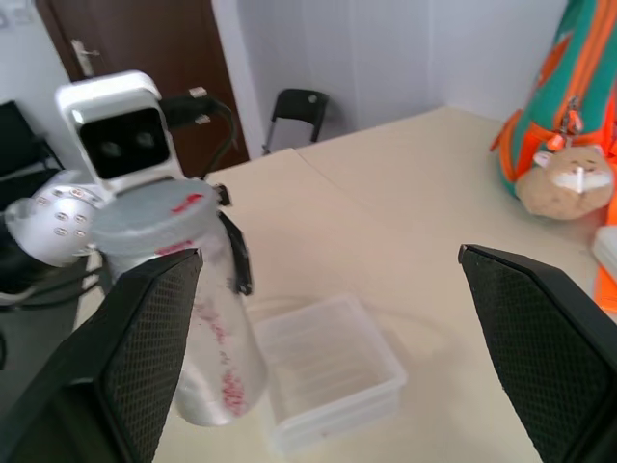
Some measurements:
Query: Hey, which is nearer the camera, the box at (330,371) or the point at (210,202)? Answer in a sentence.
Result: Of the box at (330,371) and the point at (210,202), the shallower in depth is the point at (210,202).
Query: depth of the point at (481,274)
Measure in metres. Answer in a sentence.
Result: The point at (481,274) appears at a camera distance of 0.093m.
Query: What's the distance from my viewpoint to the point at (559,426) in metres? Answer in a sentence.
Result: The point at (559,426) lies at roughly 0.064m from the camera.
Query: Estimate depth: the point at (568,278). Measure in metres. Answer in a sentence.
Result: From the viewpoint of this photo, the point at (568,278) is 0.074m away.
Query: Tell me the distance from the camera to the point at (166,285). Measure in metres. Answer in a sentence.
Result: The distance between the lens and the point at (166,285) is 0.079m.
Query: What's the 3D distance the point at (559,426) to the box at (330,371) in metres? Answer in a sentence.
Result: The vector from the point at (559,426) to the box at (330,371) has a length of 0.266m.
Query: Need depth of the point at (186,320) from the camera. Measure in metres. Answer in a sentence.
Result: From the viewpoint of this photo, the point at (186,320) is 0.090m away.
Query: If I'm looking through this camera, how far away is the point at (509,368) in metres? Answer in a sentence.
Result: The point at (509,368) is at a depth of 0.079m.
